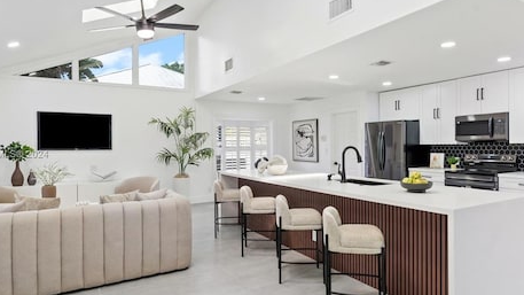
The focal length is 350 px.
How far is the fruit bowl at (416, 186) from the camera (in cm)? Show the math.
Opposite edges: (401, 186), (432, 186)
Physical span ~ 25.0 cm
Span in the image = 432 - 401 = 31 px
Distance = focal length * physical span / span in the image = 350 * 25.0 / 31 = 282.3 cm
